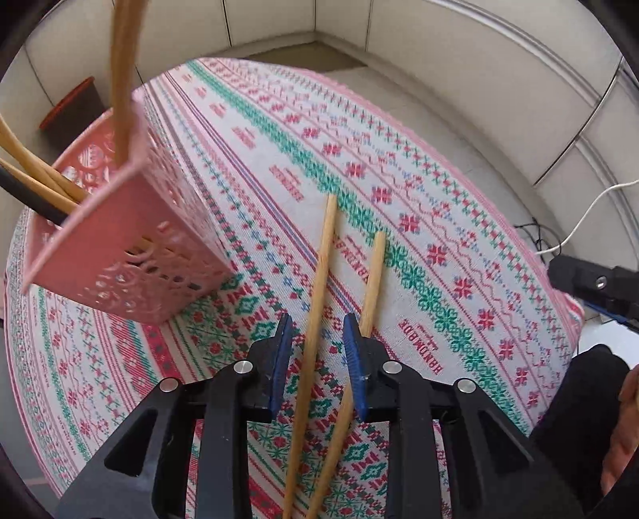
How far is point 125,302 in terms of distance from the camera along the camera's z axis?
9.4cm

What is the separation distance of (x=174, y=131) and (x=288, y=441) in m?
0.292

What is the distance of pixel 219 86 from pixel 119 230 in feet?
0.935

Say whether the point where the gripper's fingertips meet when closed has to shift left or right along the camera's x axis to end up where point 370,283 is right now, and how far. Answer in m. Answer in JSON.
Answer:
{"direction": "right", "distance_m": 0.030}

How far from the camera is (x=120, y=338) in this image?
0.416 ft

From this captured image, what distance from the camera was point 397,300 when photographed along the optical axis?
14.1 cm

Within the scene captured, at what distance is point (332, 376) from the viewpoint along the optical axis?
12.5 cm

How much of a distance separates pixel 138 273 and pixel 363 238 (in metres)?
0.129

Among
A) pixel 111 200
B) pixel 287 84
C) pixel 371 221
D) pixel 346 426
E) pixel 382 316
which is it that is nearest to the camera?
pixel 111 200

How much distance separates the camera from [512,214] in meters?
0.489

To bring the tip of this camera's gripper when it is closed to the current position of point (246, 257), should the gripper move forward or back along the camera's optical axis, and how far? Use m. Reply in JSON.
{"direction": "forward", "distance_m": 0.020}

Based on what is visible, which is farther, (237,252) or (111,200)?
(237,252)

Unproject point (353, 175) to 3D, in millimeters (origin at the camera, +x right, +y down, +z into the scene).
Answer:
(25, -64, 176)

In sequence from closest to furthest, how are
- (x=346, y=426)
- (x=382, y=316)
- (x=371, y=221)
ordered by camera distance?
(x=346, y=426), (x=382, y=316), (x=371, y=221)

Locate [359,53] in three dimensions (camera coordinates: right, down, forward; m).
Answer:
(0.160, -0.832, 0.715)

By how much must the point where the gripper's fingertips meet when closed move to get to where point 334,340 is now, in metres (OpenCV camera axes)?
(0.009, 0.009, 0.002)

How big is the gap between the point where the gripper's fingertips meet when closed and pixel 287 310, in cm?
2.1

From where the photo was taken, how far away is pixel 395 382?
0.068m

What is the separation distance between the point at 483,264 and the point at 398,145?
12.2 centimetres

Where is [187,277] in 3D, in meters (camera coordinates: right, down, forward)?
(-0.068, 0.008, 0.114)

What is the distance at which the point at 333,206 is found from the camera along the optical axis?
0.527 ft

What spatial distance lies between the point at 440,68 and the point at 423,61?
6.5 cm

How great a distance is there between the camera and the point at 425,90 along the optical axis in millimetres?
590

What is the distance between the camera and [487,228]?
0.160 metres

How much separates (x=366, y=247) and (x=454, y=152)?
602mm

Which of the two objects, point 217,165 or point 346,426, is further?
point 217,165

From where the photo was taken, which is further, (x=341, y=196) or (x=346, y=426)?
(x=341, y=196)
